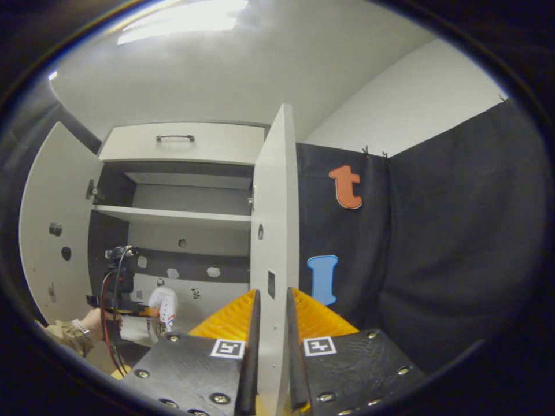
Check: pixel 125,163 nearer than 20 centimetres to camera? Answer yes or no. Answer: No.
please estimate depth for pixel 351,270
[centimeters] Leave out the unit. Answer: 79.9
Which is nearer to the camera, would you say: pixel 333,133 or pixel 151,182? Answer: pixel 151,182
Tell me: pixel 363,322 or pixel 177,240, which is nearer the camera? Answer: pixel 177,240
